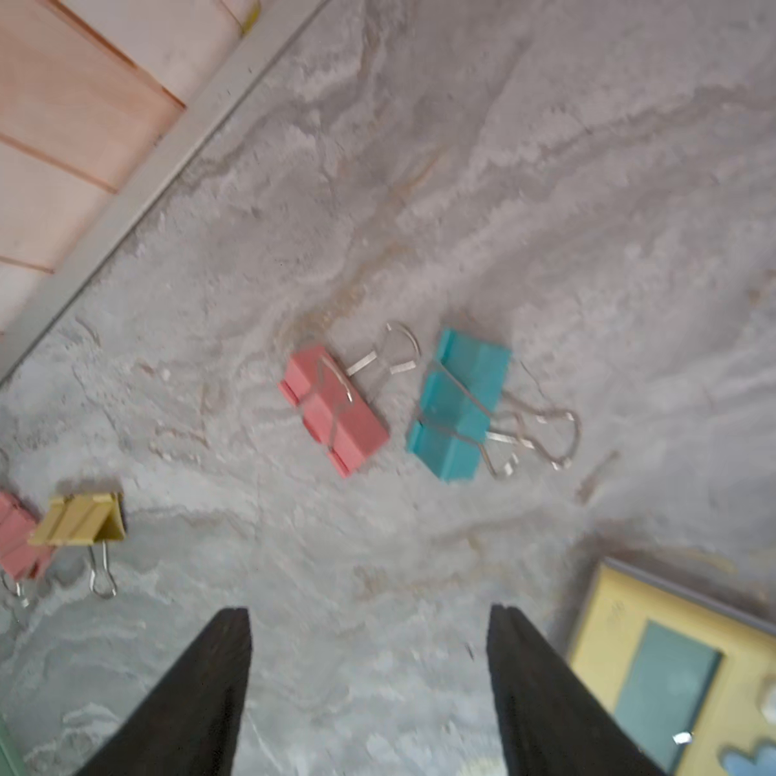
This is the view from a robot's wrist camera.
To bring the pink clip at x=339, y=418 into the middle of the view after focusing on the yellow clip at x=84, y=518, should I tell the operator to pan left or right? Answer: right
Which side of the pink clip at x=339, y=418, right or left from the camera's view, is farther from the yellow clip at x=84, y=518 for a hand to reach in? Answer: right
